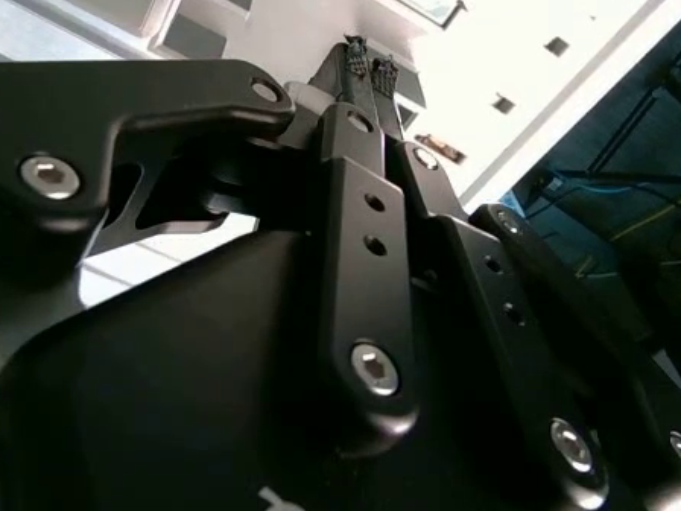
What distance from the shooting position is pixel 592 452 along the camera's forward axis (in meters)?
0.082

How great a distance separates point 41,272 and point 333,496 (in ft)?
0.149

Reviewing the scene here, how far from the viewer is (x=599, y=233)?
1.466 metres

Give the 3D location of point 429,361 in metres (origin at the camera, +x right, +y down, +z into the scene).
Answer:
(0.013, 0.016, 0.092)

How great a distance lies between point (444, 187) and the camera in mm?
131

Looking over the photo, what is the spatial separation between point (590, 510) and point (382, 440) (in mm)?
30

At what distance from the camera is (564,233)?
146.0 cm

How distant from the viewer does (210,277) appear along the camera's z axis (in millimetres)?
80

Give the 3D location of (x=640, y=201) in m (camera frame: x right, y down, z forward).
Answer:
(0.681, -0.124, 1.404)

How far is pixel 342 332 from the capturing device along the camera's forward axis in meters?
0.075

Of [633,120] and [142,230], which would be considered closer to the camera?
[142,230]

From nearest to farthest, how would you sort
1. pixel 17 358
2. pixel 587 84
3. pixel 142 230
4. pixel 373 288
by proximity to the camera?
pixel 17 358 < pixel 373 288 < pixel 142 230 < pixel 587 84

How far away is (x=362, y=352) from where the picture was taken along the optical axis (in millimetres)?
75

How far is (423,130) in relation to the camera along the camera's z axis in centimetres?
34.5

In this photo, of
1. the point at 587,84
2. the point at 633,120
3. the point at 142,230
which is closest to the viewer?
the point at 142,230

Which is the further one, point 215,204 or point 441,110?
point 441,110

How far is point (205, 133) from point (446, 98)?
24.8 centimetres

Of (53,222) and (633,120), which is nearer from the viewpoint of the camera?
(53,222)

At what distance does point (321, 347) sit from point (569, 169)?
1390 millimetres

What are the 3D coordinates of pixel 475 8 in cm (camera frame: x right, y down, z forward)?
(6.6, -12.2, 29.5)

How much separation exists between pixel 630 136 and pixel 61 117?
139.0 centimetres

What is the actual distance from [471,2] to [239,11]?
0.362 ft

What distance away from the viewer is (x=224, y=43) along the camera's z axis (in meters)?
0.298
